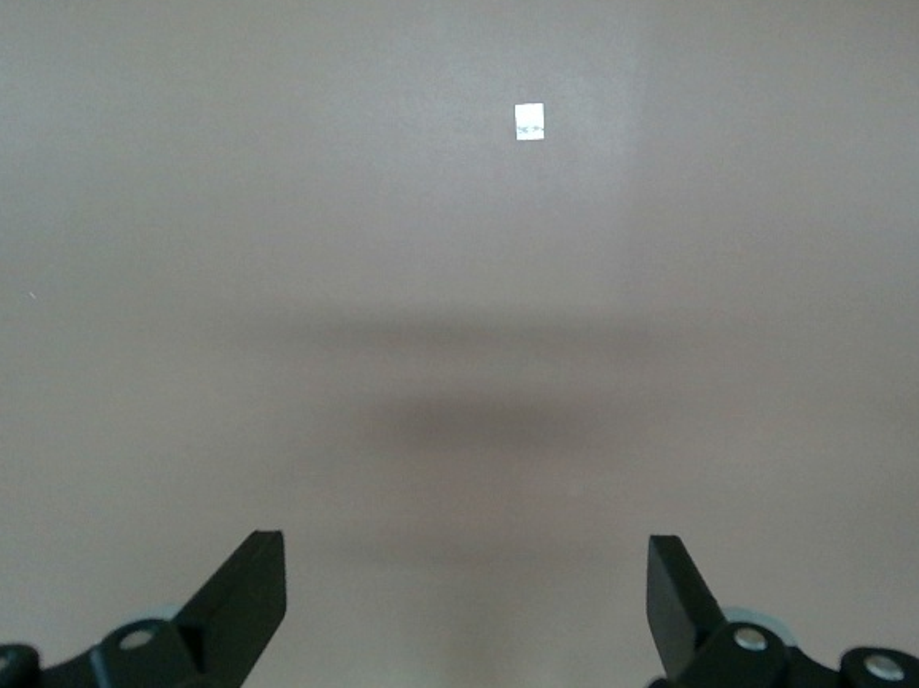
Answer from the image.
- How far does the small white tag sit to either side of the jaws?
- About 28 millimetres right.
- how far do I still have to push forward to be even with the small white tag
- That'd be 382 millimetres.
